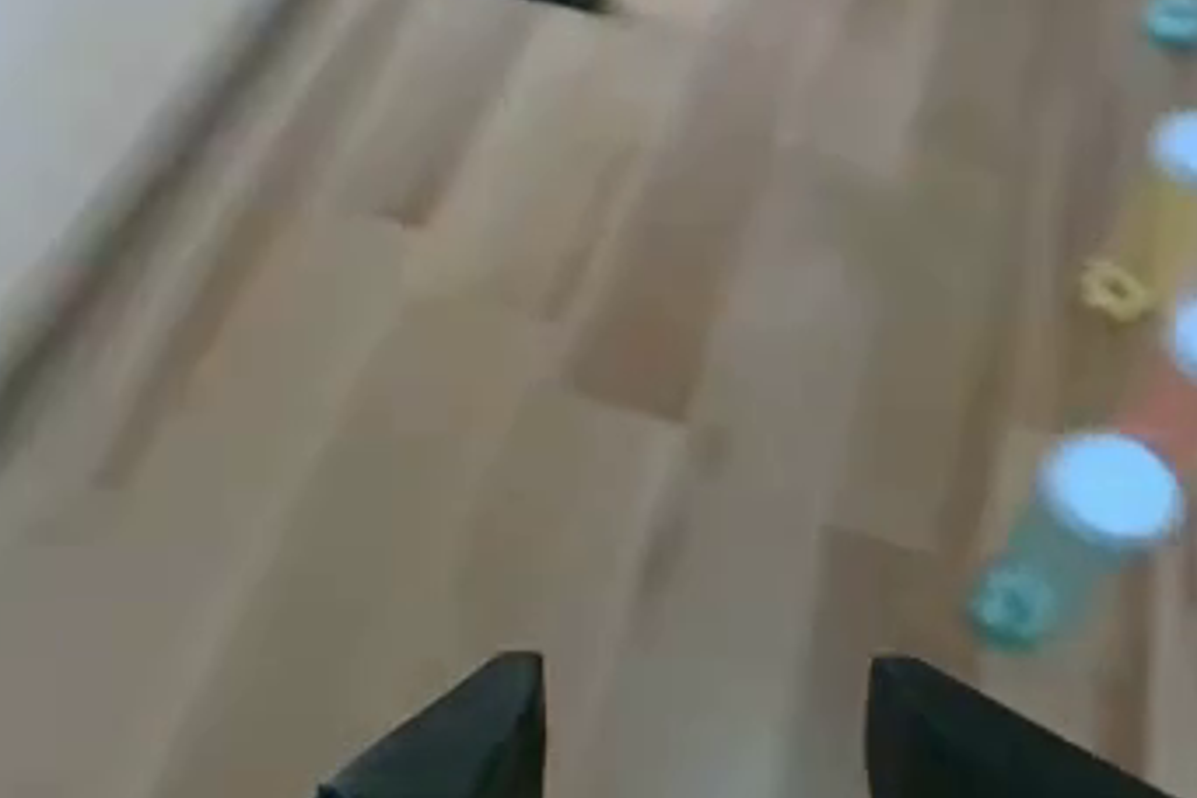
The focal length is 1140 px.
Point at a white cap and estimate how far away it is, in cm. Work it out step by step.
Position in the image: (1111, 488)
Endpoints: (1062, 442), (1161, 541)
Span in pixels = √((1161 − 1062)² + (541 − 442)²) = 140 px
Real span ≈ 2.9 cm
Depth = focal length × real span ÷ span in pixels = 1140 × 2.9 ÷ 140 = 23.6 cm
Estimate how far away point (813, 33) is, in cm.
41.2
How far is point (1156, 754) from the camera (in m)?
0.281
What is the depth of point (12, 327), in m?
0.136
